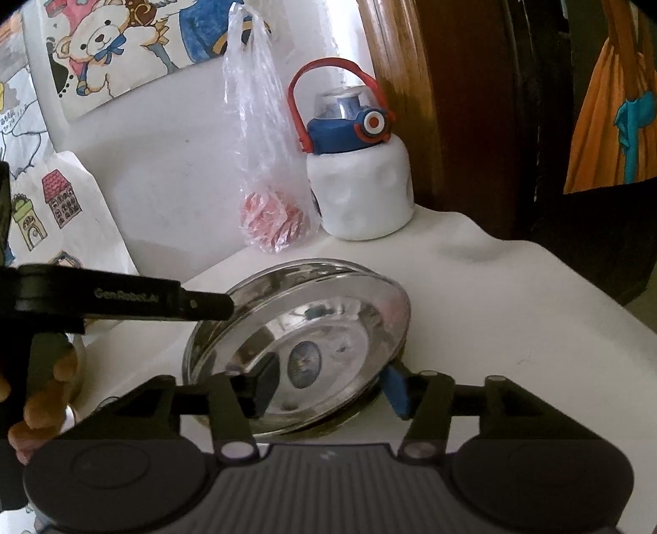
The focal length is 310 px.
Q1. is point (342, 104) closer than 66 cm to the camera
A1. yes

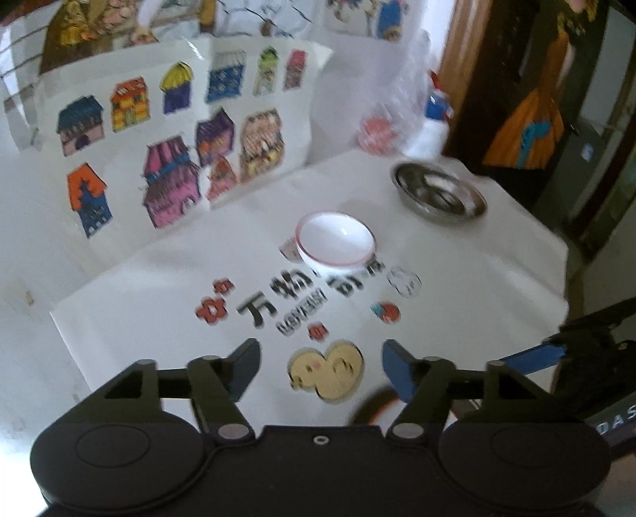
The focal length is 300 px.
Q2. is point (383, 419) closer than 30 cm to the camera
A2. yes

